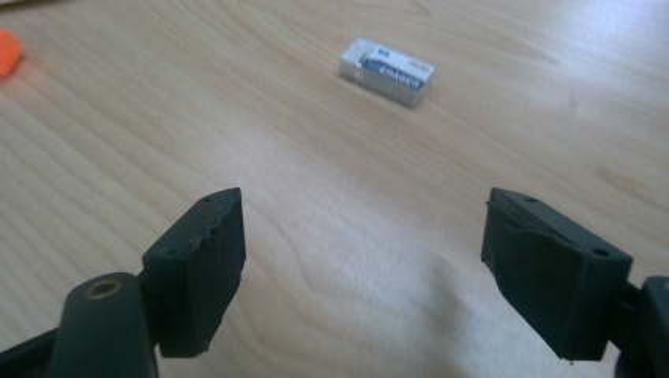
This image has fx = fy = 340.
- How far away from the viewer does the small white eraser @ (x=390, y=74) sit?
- 6 inches
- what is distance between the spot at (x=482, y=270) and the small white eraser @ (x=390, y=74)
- 4 inches
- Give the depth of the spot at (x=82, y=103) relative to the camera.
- 7 inches
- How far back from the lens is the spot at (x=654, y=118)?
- 6 inches
